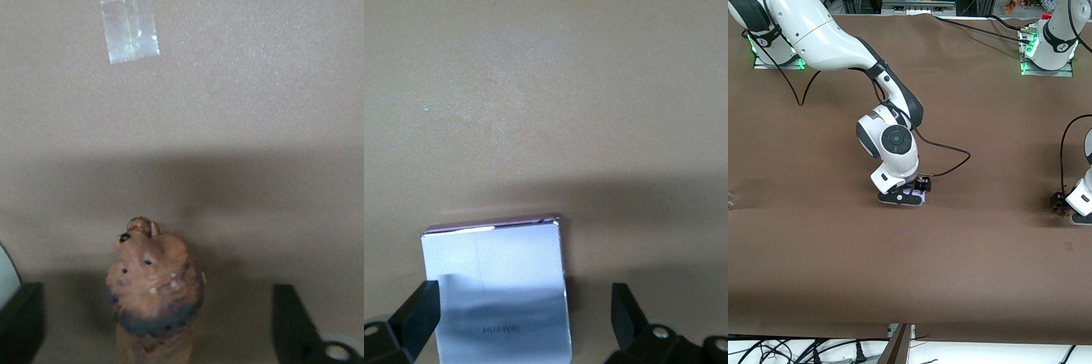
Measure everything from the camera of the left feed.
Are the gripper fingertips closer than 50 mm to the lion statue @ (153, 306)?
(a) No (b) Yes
b
